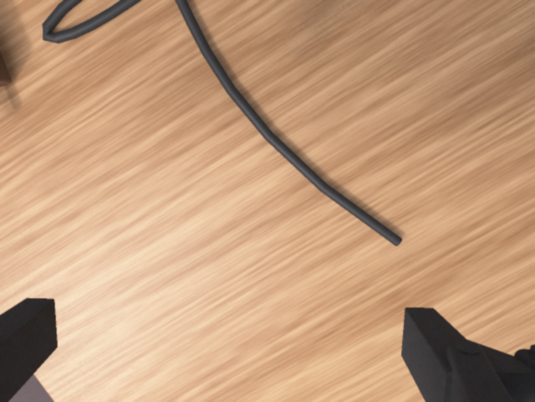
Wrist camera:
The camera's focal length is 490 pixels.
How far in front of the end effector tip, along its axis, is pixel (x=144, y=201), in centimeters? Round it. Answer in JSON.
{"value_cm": 12}
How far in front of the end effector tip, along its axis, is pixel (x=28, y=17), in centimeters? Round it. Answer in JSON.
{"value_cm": 13}
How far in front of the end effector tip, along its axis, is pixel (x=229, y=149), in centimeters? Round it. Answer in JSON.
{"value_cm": 12}
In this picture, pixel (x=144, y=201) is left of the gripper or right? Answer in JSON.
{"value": "left"}
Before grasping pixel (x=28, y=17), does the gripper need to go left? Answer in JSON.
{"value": true}
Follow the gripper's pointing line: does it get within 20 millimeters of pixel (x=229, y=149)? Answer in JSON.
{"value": false}
